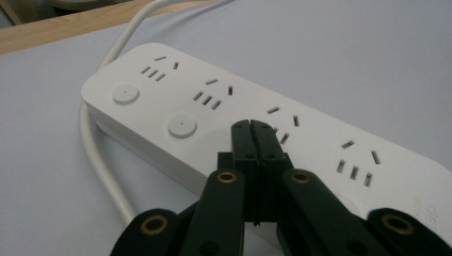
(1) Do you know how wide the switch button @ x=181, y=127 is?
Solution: 1.5 centimetres.
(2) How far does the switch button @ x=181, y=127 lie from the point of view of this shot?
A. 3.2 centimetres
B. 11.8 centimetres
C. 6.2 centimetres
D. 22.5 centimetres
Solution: B. 11.8 centimetres
